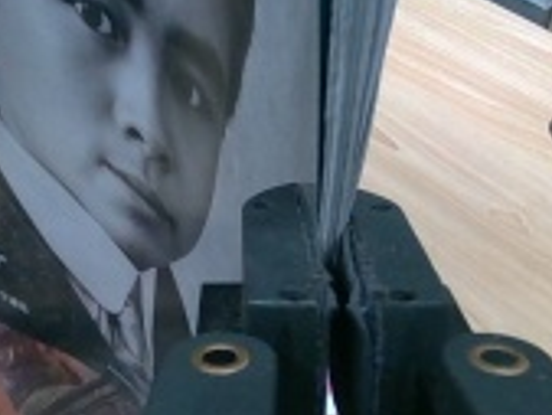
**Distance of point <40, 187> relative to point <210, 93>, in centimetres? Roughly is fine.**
8

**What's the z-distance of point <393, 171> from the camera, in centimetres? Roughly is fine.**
39

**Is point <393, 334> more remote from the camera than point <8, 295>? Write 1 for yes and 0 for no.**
0

